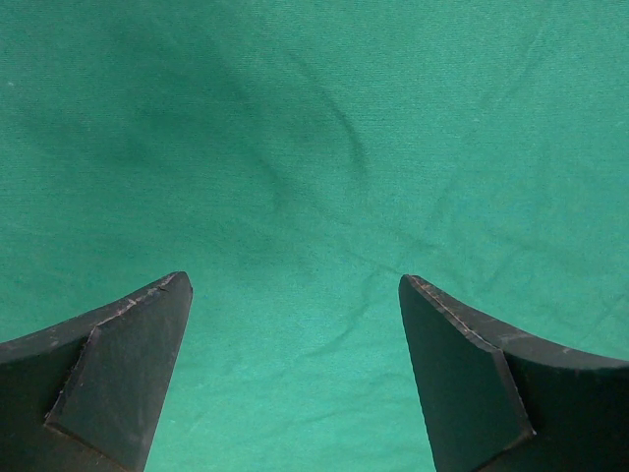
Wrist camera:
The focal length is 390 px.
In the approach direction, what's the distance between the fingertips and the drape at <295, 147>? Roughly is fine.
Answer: 0.08 m
